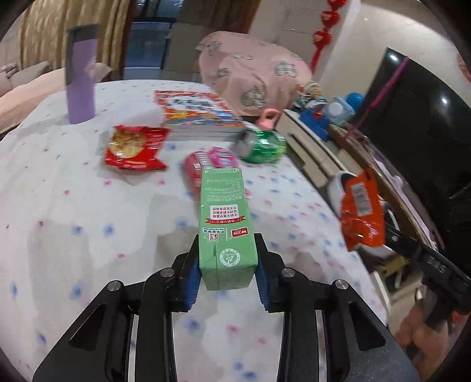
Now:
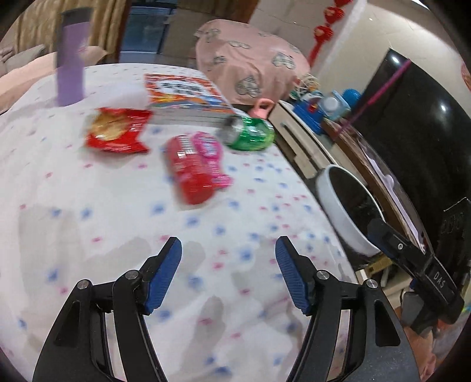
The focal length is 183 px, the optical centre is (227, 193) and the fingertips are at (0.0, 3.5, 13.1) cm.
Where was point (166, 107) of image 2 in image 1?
[180, 124]
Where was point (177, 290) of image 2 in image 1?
[207, 298]
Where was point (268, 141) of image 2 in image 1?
[280, 153]
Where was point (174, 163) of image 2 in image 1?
[193, 178]
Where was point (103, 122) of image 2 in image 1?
[120, 140]
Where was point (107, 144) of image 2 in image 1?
[126, 162]
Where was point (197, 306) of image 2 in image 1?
[224, 314]
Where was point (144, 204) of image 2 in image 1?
[166, 219]
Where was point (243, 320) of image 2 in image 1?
[269, 326]
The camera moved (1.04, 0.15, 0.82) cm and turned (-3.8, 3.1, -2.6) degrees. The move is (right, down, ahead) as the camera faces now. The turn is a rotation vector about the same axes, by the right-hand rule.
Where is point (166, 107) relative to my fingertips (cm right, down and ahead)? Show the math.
Same point in image 1: (180, 124)
Lens distortion: too large to triangulate
Estimated depth: about 24.6 cm
Right of the camera: about -9.3 cm
Down from the camera: about -13.0 cm
From the fingertips = (right, down, depth) - fingertips = (-9.3, -13.0, 24.6) - (0.0, 3.5, 13.1) = (-9.3, -16.5, 11.5) cm
Is that point where the fingertips would close? no
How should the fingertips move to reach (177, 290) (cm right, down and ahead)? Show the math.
Same point in image 1: (207, 298)
Lens distortion: too large to triangulate
Estimated depth: about 13.4 cm
Right of the camera: about -4.2 cm
Down from the camera: about 8.3 cm
From the fingertips = (right, down, depth) - fingertips = (-4.2, 8.3, 13.4) - (0.0, 3.5, 13.1) = (-4.2, 4.8, 0.3) cm
Is that point where the fingertips would close? no
